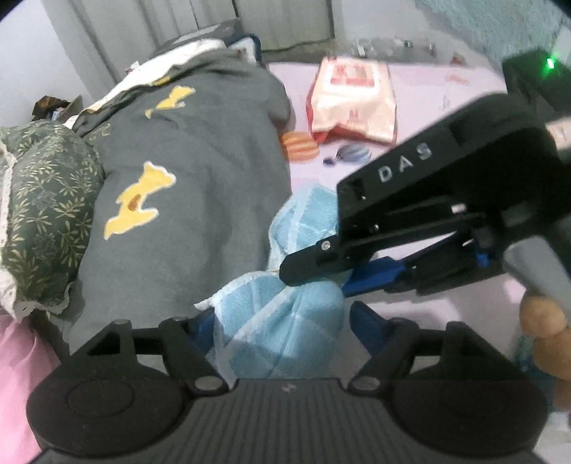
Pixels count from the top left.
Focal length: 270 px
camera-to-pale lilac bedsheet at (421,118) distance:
330 millimetres
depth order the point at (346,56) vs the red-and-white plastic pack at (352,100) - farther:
the point at (346,56)
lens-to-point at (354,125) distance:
291 millimetres
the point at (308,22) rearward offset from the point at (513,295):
1337 millimetres
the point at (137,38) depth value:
1427 millimetres
